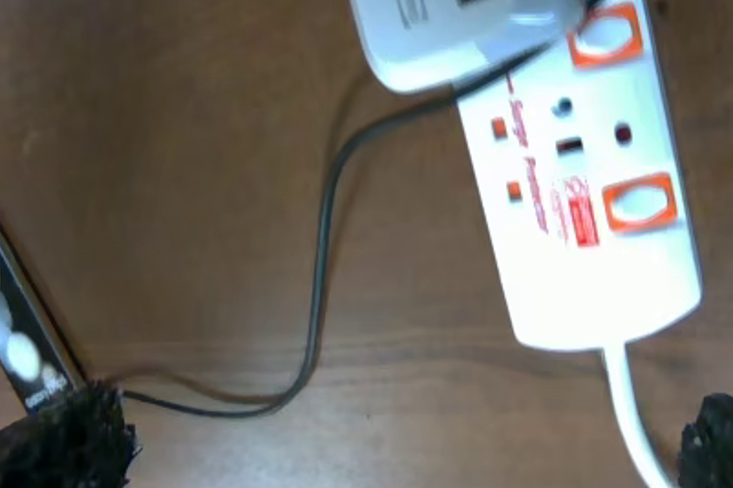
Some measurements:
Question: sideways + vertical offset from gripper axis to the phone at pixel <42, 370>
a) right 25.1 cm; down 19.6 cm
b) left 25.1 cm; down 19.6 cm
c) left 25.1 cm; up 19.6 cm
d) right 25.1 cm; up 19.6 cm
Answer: b)

